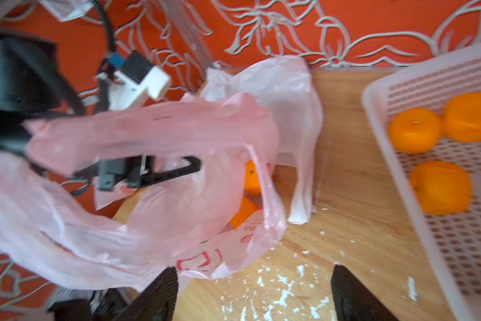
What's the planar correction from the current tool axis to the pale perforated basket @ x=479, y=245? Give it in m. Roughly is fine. 0.32 m right / 0.13 m down.
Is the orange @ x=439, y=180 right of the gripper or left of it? Right.
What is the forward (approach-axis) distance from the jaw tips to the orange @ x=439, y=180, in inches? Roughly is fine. 7 in.
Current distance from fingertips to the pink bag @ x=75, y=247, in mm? 208 mm.
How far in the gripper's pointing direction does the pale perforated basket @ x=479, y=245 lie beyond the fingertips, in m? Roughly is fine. 0.14 m.
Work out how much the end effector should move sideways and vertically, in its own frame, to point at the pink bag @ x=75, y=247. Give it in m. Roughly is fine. 0.18 m left / 0.07 m down.
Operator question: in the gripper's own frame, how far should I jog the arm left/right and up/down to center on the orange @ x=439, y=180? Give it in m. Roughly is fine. 0.26 m right / 0.05 m down.
